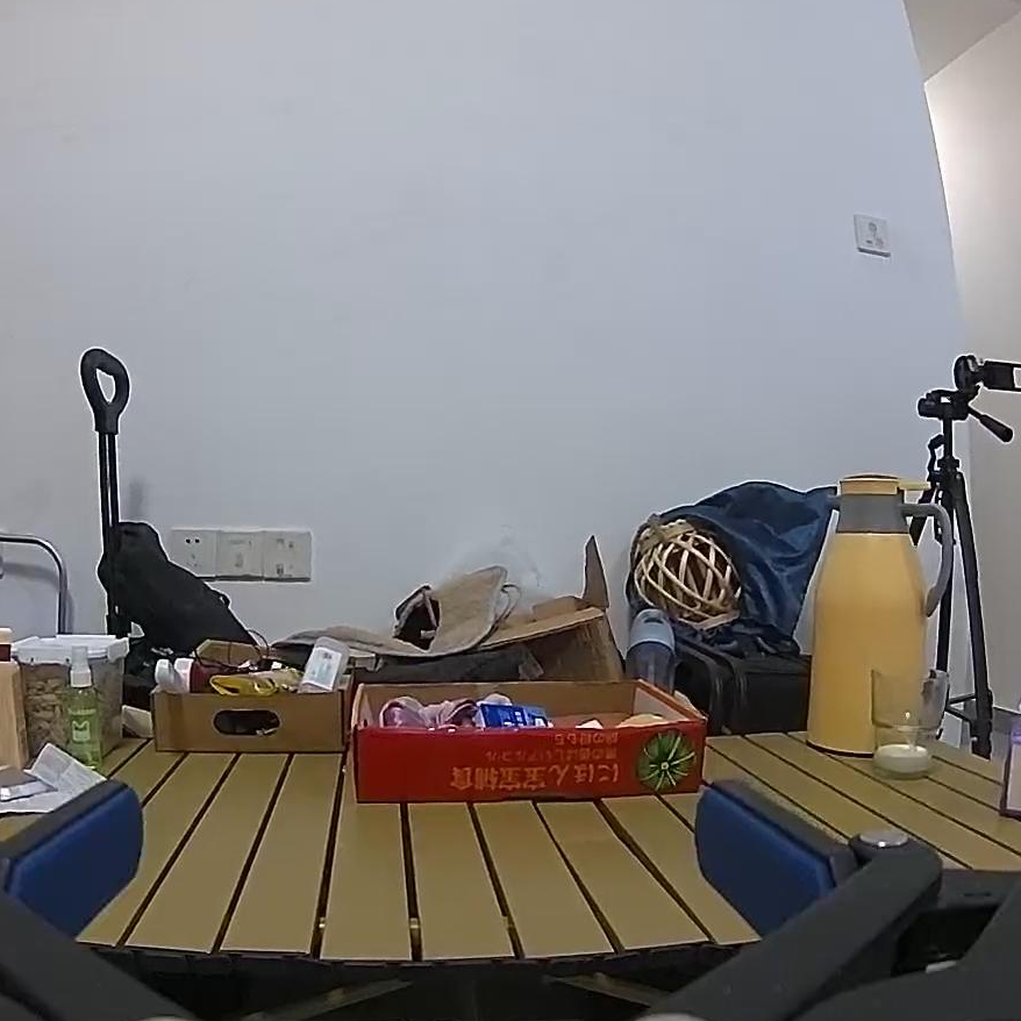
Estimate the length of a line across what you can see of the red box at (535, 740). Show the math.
Actual size ≈ 31.8 cm
Edge pixels: (354, 743), (705, 738)
Size in pixels = √((705 - 354)² + (743 - 738)²) = 351 px
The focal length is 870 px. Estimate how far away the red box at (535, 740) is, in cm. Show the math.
Distance from the camera = focal length · actual size / size in pixels = 870 · 31.8 / 351 = 78.8 cm
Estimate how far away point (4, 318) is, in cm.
146.6
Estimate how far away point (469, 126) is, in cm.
149.8
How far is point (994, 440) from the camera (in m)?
2.403
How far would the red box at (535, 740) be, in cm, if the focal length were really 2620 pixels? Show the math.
Distance from the camera = focal length · actual size / size in pixels = 2620 · 31.8 / 351 = 237.4 cm
